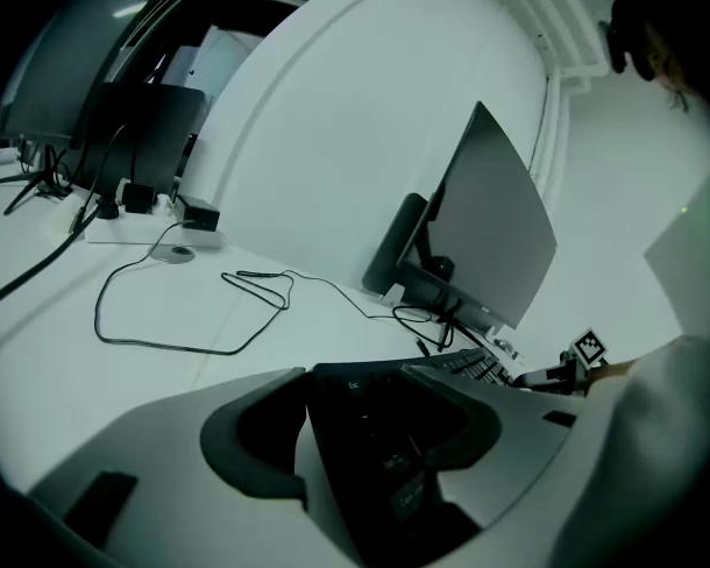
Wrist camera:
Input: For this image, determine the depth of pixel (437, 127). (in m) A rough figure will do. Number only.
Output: 0.40
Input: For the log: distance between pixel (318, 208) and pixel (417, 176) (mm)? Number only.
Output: 299
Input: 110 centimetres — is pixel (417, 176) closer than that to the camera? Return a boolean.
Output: True
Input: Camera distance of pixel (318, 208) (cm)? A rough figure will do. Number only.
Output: 42
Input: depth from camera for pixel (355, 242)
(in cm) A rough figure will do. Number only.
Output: 47
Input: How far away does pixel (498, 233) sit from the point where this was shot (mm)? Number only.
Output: 318
